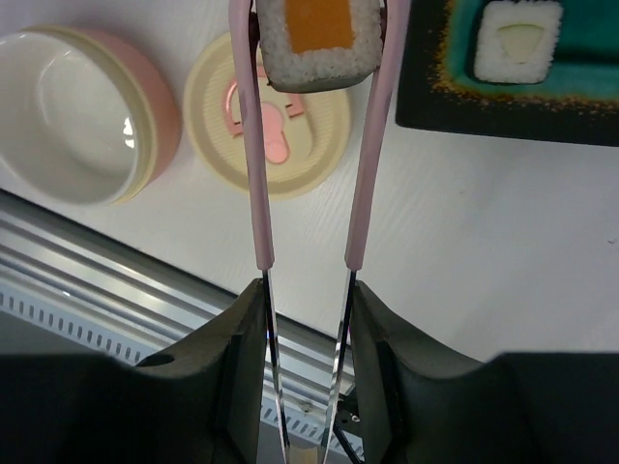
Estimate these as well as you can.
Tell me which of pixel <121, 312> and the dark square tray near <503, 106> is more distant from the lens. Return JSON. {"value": "pixel <121, 312>"}
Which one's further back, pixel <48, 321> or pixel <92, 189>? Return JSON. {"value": "pixel <48, 321>"}
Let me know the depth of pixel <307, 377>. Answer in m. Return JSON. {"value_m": 0.386}
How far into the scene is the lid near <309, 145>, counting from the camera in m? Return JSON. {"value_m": 0.257}
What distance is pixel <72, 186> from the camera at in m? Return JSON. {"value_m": 0.268}
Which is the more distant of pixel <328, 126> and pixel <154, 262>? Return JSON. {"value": "pixel <154, 262>"}
